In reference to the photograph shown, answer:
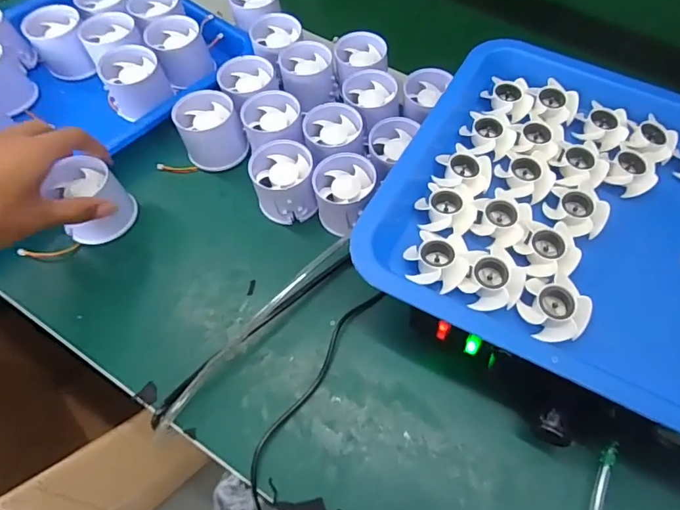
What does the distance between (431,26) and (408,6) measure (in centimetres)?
6.9

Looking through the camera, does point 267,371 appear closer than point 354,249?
No

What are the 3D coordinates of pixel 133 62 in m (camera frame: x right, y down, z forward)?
(-0.195, -0.190, 0.490)

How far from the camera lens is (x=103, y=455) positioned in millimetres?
718

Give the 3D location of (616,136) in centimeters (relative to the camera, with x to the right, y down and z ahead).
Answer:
(22.2, -9.5, 34.6)

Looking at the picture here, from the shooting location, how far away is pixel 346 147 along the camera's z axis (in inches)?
16.46

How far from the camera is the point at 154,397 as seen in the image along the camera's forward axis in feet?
1.249

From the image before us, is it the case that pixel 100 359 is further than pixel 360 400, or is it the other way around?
pixel 100 359

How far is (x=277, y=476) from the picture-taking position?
345 mm

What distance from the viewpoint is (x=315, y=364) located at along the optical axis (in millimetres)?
375

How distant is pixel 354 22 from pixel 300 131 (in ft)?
2.735

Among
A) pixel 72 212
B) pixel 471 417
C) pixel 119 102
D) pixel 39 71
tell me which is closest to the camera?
pixel 471 417

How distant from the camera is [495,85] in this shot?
0.382m

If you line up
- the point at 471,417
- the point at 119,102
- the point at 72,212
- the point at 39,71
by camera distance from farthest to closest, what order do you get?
1. the point at 39,71
2. the point at 119,102
3. the point at 72,212
4. the point at 471,417

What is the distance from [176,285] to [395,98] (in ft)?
0.812

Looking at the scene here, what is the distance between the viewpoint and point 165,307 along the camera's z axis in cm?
41.4

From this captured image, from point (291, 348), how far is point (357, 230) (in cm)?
12.0

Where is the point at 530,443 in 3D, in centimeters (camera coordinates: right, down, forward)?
(13.6, 13.2, 33.2)

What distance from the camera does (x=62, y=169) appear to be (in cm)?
42.7

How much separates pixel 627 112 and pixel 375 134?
215 millimetres

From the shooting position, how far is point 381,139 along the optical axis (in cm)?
41.8

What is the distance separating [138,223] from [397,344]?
0.250 m

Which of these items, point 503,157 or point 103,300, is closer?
point 503,157
